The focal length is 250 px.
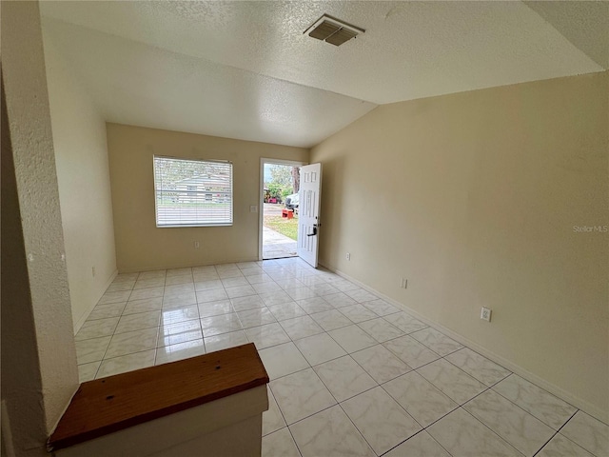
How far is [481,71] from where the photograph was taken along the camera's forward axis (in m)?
1.92

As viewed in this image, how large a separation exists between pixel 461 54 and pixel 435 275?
197cm

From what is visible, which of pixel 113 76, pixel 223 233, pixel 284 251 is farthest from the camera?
pixel 284 251

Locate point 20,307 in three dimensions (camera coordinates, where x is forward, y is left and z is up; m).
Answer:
(0.44, 0.50, -0.14)

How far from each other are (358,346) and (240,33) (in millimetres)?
2725

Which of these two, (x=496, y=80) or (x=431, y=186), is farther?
(x=431, y=186)

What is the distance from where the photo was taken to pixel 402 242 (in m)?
3.03

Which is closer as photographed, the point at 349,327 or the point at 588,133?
the point at 588,133

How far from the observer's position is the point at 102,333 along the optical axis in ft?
7.59

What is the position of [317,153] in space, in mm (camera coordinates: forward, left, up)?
(4746, -246, 1433)

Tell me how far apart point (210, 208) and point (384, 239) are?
299cm

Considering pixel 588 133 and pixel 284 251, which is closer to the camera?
pixel 588 133

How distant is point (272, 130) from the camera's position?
4012mm

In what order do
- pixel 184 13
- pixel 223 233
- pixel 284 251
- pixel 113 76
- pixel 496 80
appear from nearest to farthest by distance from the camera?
pixel 184 13 → pixel 496 80 → pixel 113 76 → pixel 223 233 → pixel 284 251

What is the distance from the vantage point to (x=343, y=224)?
4.07 m

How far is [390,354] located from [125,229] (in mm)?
4019

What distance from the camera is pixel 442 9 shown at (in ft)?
4.50

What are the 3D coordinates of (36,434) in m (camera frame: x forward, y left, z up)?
(0.48, 0.52, -0.40)

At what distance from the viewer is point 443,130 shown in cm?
253

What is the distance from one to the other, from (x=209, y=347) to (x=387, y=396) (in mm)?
1494

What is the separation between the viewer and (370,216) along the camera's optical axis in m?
3.49

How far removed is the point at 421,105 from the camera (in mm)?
2740

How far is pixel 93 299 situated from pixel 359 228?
342cm
